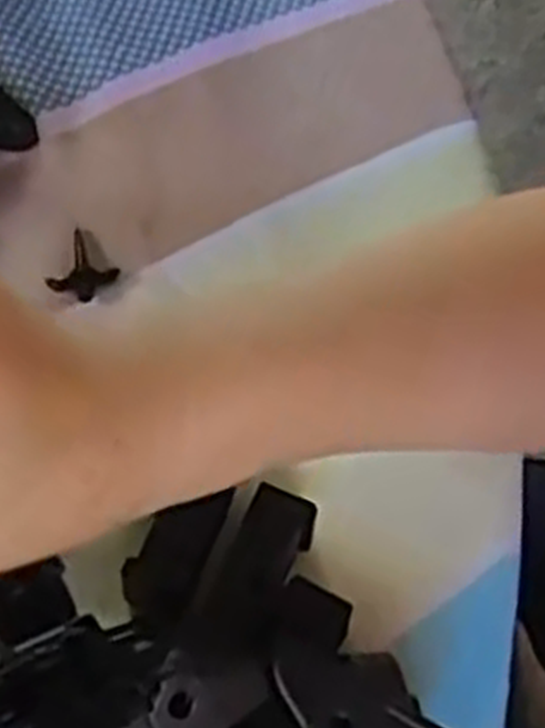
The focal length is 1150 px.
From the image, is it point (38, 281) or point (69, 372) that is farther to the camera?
point (38, 281)

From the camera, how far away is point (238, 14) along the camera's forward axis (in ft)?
1.50

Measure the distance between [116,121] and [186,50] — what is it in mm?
46

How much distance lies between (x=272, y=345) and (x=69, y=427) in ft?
0.23

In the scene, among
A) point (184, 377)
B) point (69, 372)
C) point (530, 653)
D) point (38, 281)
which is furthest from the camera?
point (530, 653)

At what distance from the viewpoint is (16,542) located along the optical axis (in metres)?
0.24

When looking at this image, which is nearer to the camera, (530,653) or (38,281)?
(38,281)

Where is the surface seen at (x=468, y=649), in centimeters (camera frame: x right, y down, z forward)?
(5.4, 7.7, 32.3)

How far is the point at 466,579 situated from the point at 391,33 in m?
0.23

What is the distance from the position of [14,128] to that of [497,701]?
246 millimetres

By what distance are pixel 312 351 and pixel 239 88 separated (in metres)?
0.17

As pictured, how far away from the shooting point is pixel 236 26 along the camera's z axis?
0.45 metres

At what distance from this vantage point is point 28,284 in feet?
1.21

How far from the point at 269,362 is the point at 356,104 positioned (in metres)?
0.19

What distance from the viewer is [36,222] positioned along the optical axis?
0.38 meters

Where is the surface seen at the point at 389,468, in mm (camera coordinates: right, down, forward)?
(34, 30, 339)

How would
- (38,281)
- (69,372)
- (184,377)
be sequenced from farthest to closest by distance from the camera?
(38,281) → (184,377) → (69,372)

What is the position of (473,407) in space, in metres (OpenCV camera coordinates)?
(0.055, 0.011, 0.315)

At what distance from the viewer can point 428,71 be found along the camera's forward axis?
44.7 centimetres

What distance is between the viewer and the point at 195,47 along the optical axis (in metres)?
0.44

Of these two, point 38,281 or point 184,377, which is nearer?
point 184,377

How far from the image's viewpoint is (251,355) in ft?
0.93

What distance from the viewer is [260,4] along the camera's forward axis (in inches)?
18.40
